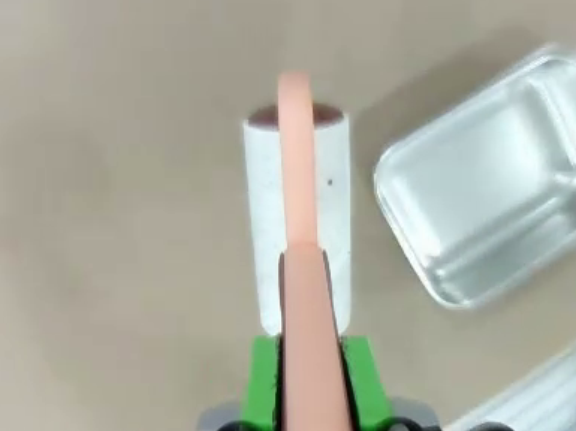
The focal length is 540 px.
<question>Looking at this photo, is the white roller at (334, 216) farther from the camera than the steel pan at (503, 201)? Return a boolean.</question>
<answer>False</answer>
